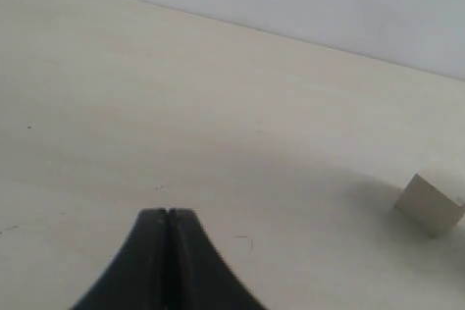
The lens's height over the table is 27.1 centimetres.
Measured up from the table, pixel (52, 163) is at 0.0 centimetres.
